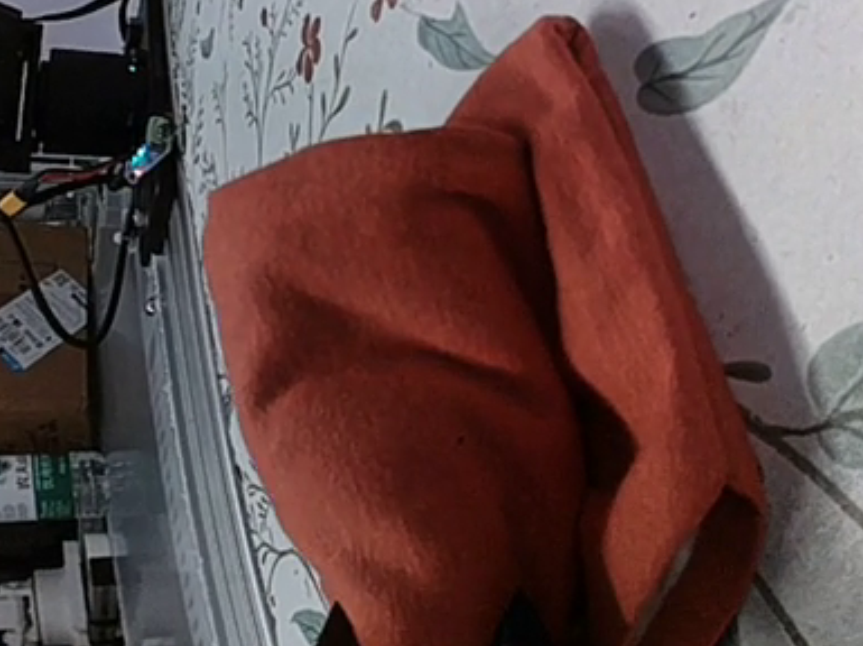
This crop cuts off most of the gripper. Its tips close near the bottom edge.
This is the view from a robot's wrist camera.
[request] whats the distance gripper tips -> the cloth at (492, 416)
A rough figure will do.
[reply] About 4cm.
